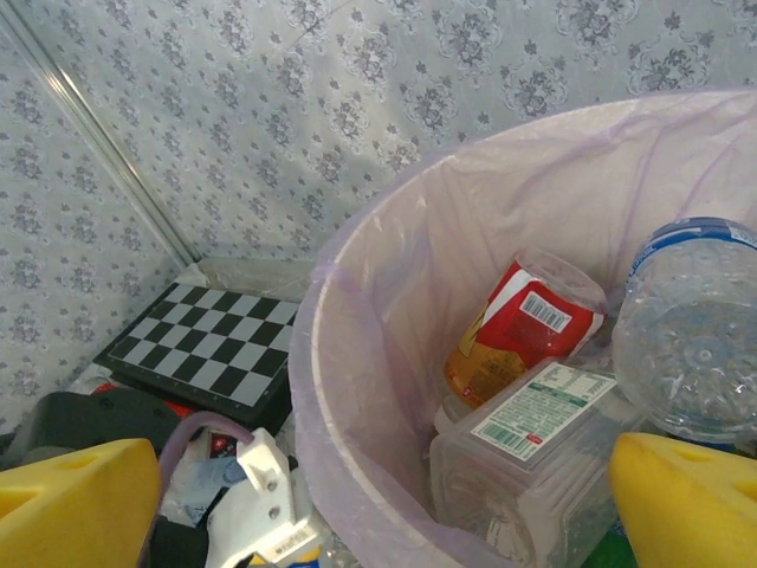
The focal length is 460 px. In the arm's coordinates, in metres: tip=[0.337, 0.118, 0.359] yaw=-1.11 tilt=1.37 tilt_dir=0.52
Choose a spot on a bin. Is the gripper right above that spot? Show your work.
Bin: at (310, 355)
Spot straight below the gripper: (435, 548)
Error right in the image: about -0.042 m
Error up in the image: about 0.078 m
Image right, in the arm's axes = (cos(yaw), sin(yaw)) = (cos(-1.11), sin(-1.11)) = (0.445, -0.896)
Image up, in the arm's axes = (-sin(yaw), cos(yaw)) = (0.896, 0.445)
Move = error right * image right + error up * image up = -0.042 * (0.445, -0.896) + 0.078 * (0.896, 0.445) = (0.051, 0.072) m
Target = tip + move = (0.337, 0.118) + (0.051, 0.072) = (0.388, 0.190) m
Length of the move = sqrt(0.051^2 + 0.072^2) = 0.088 m
Lined up (within 0.02 m)? 0.088 >= 0.02, so no
